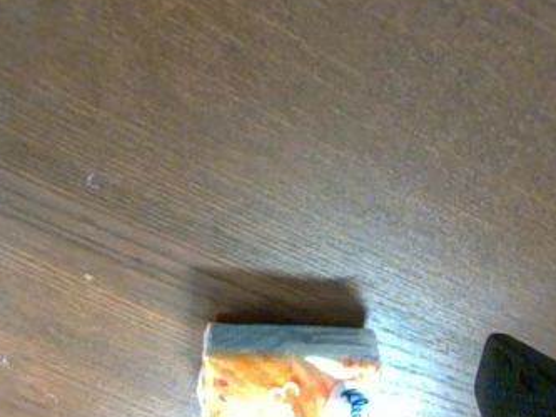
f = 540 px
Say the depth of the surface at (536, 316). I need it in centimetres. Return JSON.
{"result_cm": 26.0}

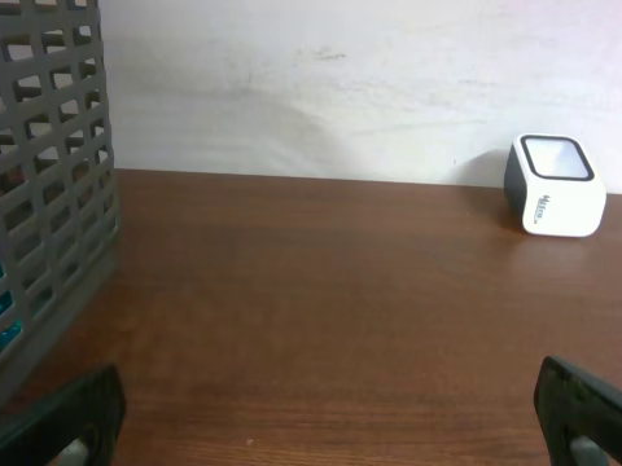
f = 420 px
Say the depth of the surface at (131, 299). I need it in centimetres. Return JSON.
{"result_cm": 39.2}

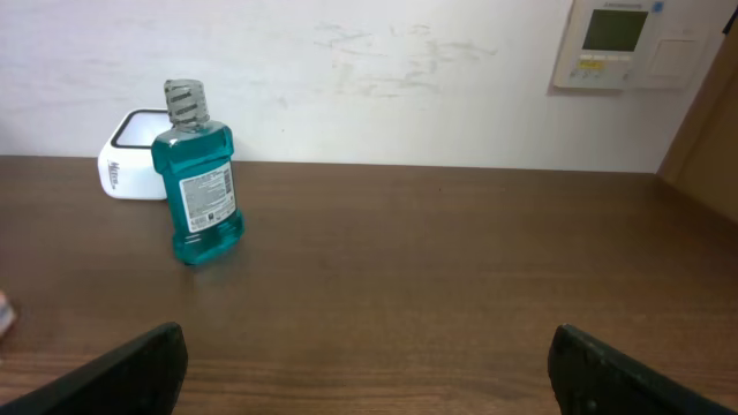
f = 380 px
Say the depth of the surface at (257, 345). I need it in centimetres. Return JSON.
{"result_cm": 30.1}

